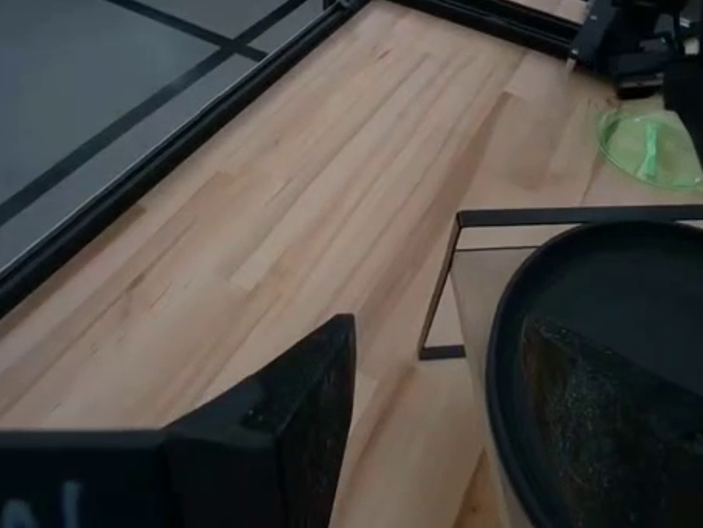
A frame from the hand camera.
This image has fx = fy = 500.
To center on the black plate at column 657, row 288, the arm must translate right.
